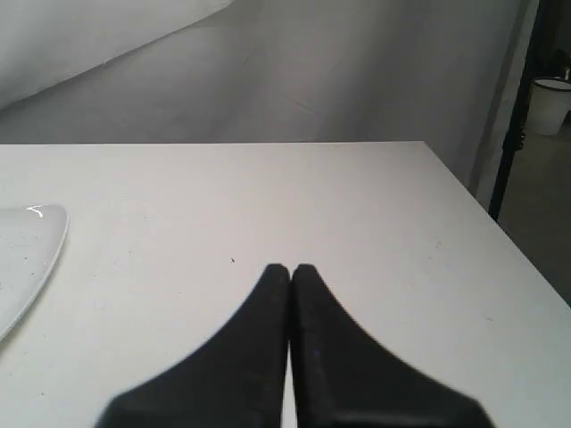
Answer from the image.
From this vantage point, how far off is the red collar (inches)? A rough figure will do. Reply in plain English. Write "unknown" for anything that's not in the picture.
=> unknown
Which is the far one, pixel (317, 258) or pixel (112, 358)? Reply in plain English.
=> Between pixel (317, 258) and pixel (112, 358), the one lying at greater depth is pixel (317, 258).
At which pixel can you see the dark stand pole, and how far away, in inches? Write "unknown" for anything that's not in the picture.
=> (517, 111), 31in
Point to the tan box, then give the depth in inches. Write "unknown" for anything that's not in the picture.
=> unknown
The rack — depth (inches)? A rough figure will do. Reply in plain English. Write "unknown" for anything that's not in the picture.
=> unknown
